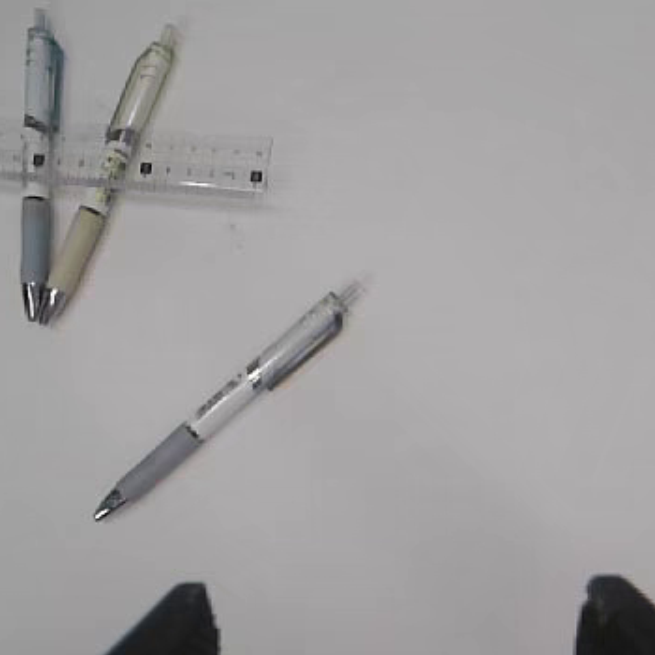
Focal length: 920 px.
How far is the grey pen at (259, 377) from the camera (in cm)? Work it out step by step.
Physical size ≈ 14.8 cm
Edge pixels: (101, 519), (360, 289)
Size in pixels = √((360 − 101)² + (519 − 289)²) = 346 px
Distance = focal length × physical size / size in pixels = 920 × 14.8 / 346 = 39.4 cm
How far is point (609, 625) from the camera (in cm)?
10.3
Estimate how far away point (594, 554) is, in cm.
37.4
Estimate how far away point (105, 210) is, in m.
0.411
